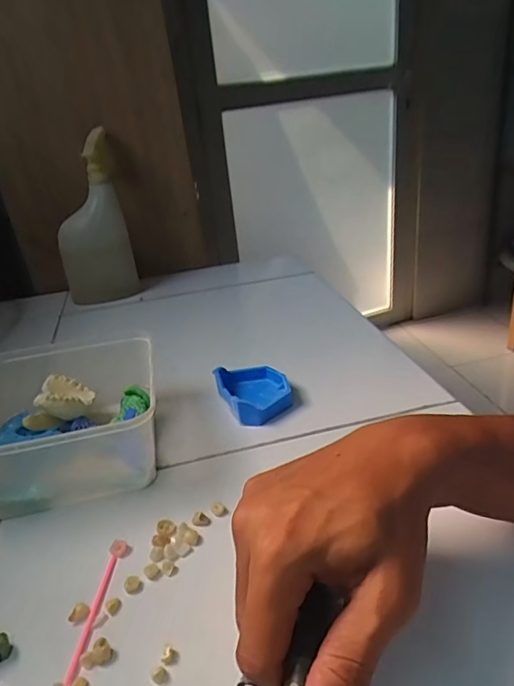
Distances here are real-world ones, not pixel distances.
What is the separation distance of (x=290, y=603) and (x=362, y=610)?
0.031 metres

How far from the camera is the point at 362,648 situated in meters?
0.210

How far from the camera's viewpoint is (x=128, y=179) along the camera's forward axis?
2.418 ft

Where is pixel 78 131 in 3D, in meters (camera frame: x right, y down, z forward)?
(-0.249, -0.294, 0.698)

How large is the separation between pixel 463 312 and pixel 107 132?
5.788 ft

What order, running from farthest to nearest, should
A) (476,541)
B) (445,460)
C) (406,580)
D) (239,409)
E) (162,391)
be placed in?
(162,391) → (239,409) → (476,541) → (445,460) → (406,580)

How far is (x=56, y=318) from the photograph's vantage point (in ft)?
2.365

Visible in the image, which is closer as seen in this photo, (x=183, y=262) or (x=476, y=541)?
(x=476, y=541)

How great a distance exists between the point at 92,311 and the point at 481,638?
62.7 cm

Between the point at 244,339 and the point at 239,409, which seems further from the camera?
the point at 244,339

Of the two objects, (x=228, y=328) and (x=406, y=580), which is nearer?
(x=406, y=580)

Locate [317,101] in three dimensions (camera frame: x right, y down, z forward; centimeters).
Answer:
(19.8, -79.1, 164.4)

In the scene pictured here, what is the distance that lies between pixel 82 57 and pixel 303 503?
0.655 m

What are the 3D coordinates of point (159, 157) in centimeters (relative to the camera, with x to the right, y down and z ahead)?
(-14.3, -27.1, 73.3)

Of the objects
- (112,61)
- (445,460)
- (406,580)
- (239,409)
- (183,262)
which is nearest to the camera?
(406,580)

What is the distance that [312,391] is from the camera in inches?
34.31

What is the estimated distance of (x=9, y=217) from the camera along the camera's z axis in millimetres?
730

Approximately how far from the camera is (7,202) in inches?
28.34

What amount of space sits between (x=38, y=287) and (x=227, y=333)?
308 mm

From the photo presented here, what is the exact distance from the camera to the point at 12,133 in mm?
674

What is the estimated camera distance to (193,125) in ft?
4.304

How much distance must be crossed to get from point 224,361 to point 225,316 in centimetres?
7.6

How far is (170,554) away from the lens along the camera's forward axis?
0.336 metres
